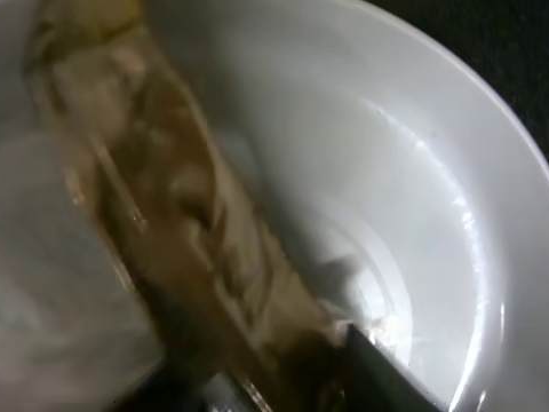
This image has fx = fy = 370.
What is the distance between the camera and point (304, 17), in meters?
0.081 metres.
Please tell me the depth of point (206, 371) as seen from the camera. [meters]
0.079 metres.
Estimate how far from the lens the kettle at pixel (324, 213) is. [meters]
No kettle in view.
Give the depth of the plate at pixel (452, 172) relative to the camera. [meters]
0.097 metres.
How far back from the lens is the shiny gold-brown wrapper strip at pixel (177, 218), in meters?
0.077 metres.
